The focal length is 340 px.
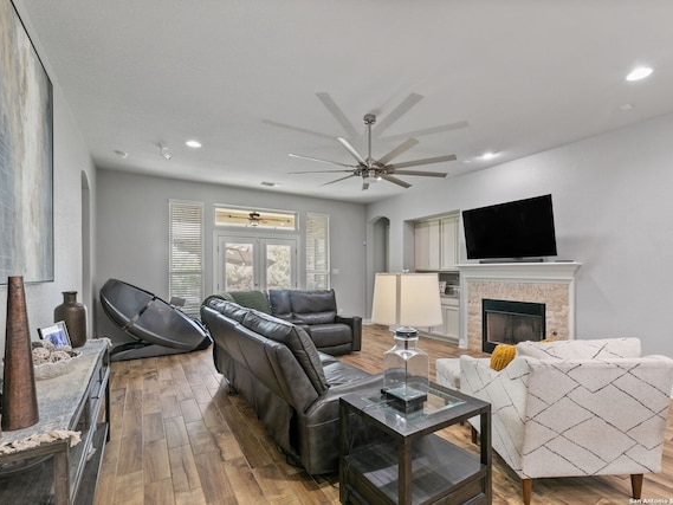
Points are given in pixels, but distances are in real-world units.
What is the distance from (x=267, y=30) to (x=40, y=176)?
5.60 ft

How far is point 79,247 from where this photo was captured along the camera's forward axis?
383 cm

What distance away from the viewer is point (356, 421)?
205 centimetres

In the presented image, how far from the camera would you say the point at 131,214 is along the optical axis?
18.8ft

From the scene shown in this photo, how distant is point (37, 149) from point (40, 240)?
0.56m

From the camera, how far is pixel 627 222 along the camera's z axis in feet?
11.8

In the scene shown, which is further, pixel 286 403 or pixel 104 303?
pixel 104 303

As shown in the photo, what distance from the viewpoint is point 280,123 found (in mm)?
3657

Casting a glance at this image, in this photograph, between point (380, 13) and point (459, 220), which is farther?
point (459, 220)

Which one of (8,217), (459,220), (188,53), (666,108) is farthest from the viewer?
(459,220)

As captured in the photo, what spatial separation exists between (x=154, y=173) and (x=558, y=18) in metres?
5.68

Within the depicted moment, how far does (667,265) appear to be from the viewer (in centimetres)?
330

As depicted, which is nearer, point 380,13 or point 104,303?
point 380,13

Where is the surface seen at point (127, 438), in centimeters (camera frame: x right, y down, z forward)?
(-158, 141, 270)

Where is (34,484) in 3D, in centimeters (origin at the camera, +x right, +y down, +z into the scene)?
(-110, 85, 132)

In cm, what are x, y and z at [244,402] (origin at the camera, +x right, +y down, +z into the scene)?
(-87, 144, 335)

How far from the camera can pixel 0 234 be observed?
160 cm

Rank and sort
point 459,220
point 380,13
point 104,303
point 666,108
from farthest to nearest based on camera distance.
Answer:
point 459,220 > point 104,303 > point 666,108 > point 380,13

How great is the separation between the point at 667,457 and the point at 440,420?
1.94 metres

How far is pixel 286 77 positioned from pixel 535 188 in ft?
11.8

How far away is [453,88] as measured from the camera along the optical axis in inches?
113

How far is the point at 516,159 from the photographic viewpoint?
15.6 feet

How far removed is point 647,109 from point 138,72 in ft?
15.0
